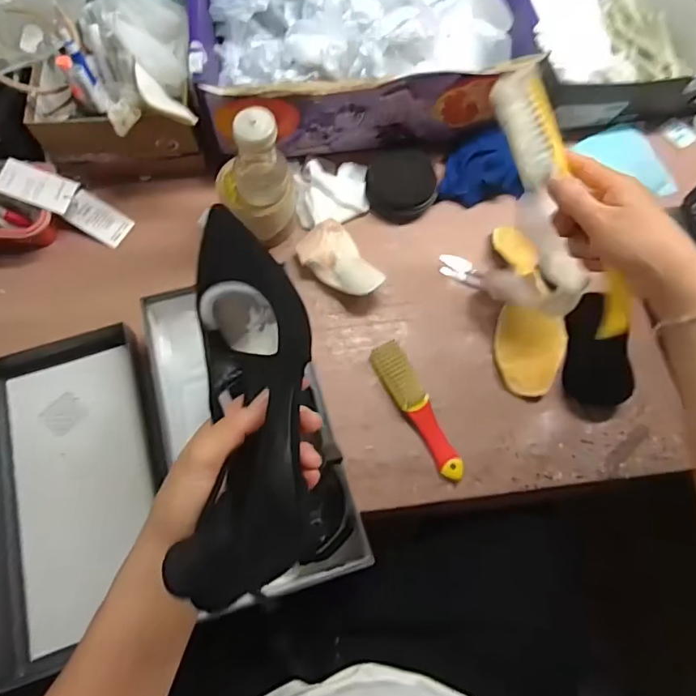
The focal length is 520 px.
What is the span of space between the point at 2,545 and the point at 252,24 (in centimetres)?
65.9

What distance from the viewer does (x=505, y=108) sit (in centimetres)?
41.4

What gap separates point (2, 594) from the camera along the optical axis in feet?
1.629

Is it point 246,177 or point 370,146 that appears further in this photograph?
point 370,146

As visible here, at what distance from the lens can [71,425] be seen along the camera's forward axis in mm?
561

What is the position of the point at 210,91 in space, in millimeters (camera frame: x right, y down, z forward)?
(-150, -279, 521)

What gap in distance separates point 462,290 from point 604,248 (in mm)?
238

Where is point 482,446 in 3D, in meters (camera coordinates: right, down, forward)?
(0.144, 0.101, 0.582)

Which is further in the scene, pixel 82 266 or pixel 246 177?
pixel 82 266

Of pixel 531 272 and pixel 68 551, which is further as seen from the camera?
pixel 531 272

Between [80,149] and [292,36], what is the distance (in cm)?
29.1

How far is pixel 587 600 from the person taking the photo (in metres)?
1.260

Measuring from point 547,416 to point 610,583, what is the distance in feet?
2.802

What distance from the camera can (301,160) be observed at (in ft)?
2.173

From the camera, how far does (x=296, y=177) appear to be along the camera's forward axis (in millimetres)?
636

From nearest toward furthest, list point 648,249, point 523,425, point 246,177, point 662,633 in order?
point 648,249 < point 246,177 < point 523,425 < point 662,633

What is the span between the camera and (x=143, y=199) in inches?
25.41

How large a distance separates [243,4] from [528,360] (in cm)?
54.4

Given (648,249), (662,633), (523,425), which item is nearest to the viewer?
(648,249)

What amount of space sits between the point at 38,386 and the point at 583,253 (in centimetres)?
56.8

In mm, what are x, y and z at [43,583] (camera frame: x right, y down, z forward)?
(-294, 221, 515)

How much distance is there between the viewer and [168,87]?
1.878 ft

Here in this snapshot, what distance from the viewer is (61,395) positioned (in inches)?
22.48
